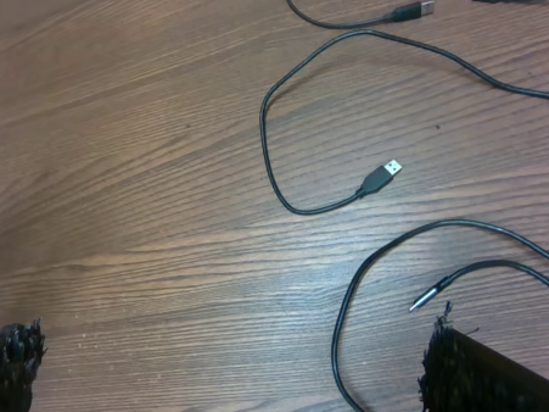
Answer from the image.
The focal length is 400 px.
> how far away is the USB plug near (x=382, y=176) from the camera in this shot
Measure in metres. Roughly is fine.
Approximately 0.38 metres.
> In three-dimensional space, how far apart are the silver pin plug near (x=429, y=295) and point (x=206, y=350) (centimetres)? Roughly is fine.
About 21 centimetres.
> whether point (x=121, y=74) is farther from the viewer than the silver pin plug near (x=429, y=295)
Yes.
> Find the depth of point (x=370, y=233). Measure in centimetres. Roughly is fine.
About 38 centimetres.
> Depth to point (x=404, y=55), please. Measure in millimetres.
Its depth is about 419 millimetres.
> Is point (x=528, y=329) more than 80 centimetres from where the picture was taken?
No.
